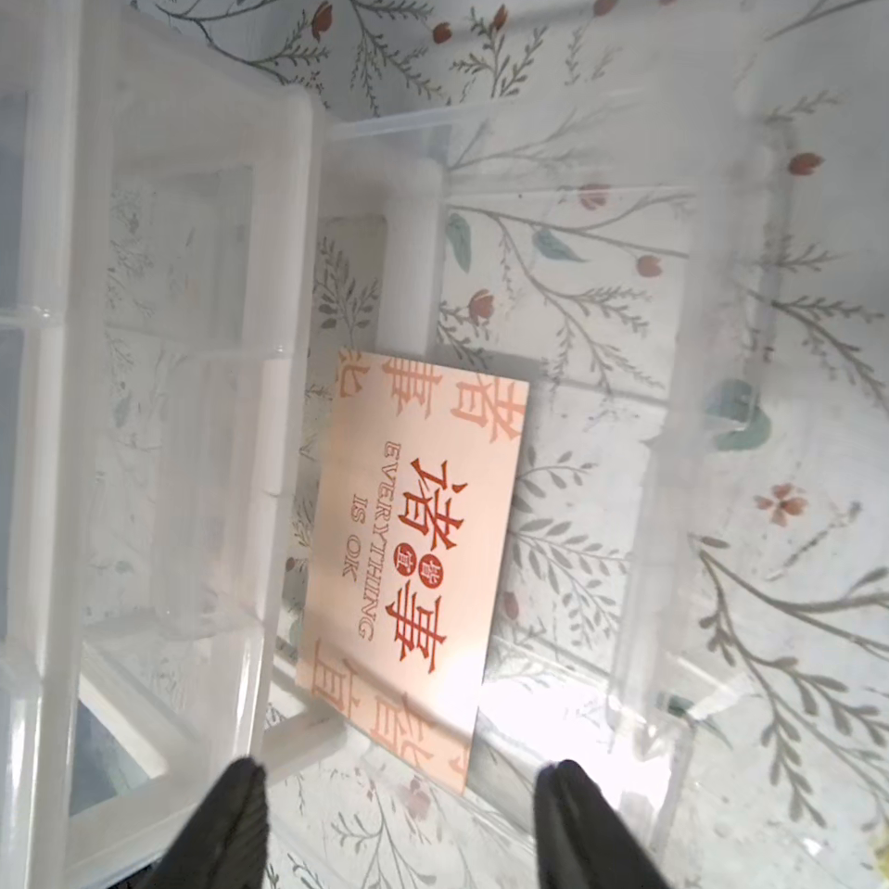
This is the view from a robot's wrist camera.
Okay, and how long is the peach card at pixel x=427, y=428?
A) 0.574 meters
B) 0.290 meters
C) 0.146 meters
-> C
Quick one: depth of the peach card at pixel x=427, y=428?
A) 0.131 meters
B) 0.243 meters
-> B
